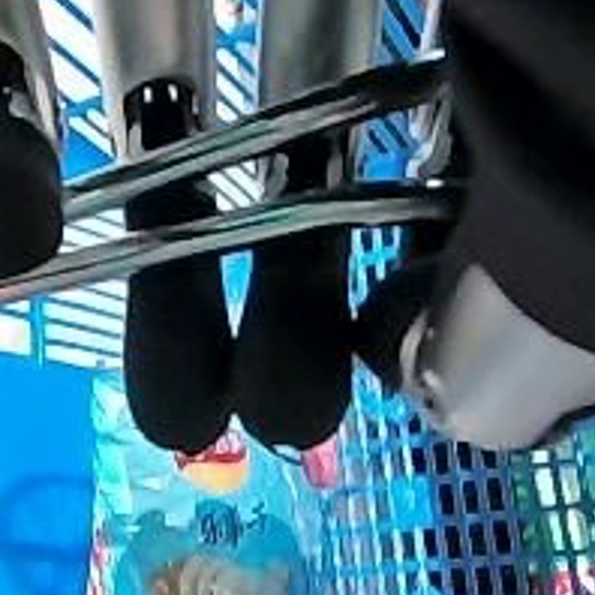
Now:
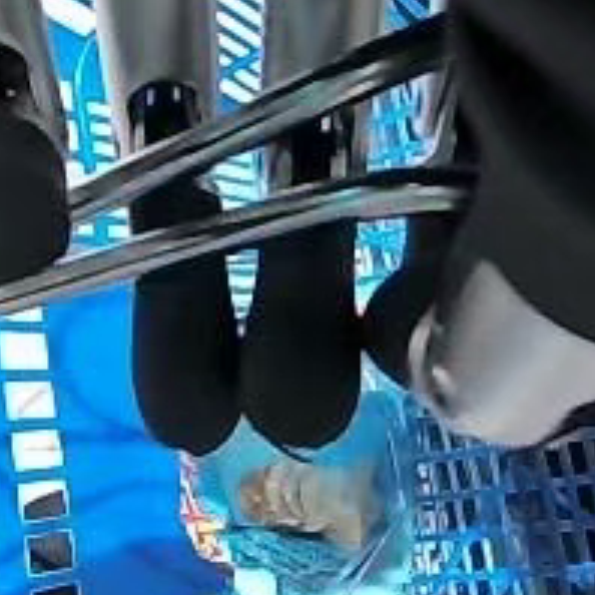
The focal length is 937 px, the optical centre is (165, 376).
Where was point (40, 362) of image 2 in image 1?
out of view
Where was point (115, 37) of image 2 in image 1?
on the gripper
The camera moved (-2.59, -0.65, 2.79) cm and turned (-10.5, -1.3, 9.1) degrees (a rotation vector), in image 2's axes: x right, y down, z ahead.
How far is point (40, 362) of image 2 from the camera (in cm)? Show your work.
Same point in image 1: out of view, so can't triangulate
Depth ~ 37.3 cm
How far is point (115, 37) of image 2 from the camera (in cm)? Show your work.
Same point in image 1: it moves with the camera, so can't triangulate
Depth ~ 13.4 cm
